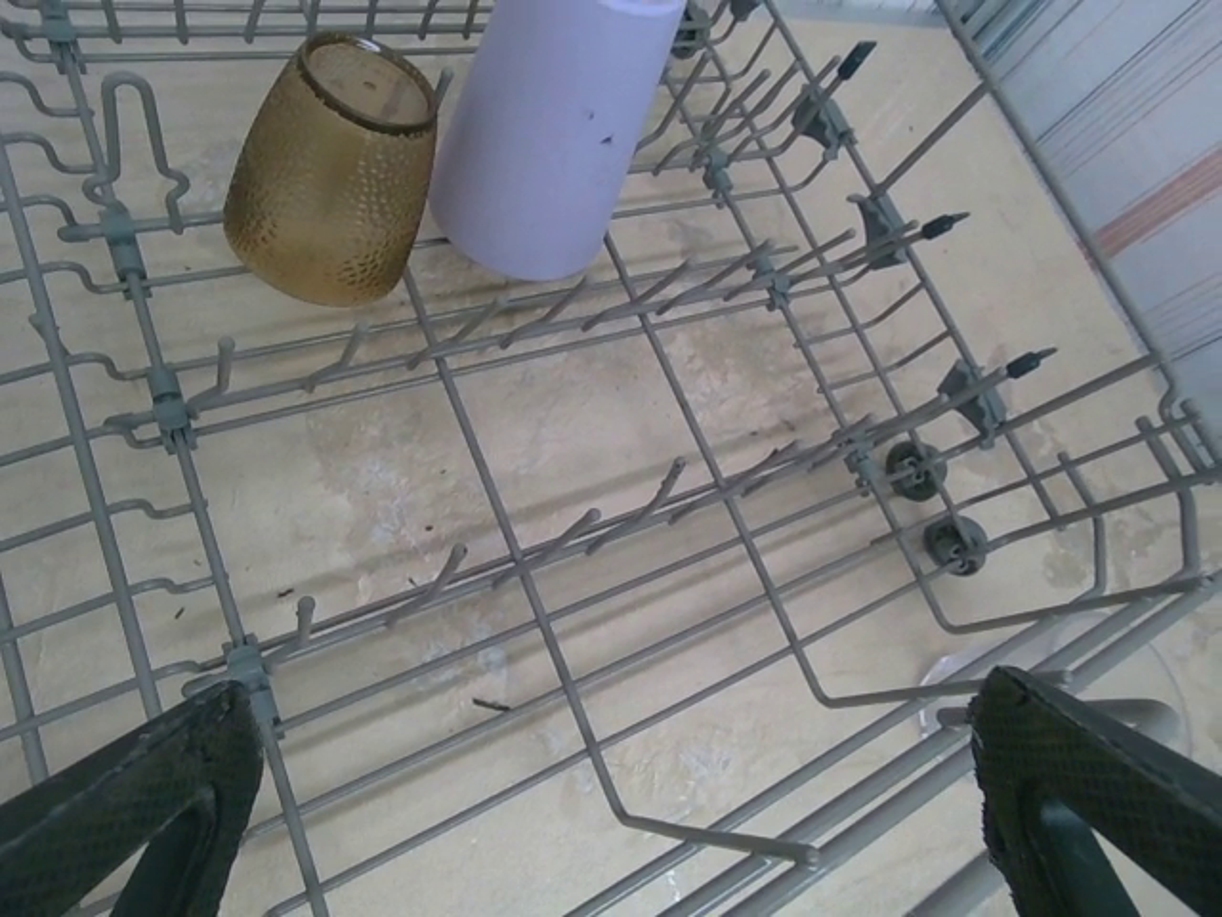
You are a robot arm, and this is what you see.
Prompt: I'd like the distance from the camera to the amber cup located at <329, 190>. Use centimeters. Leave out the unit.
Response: 26.2

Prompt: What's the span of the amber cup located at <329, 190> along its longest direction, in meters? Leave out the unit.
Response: 0.098

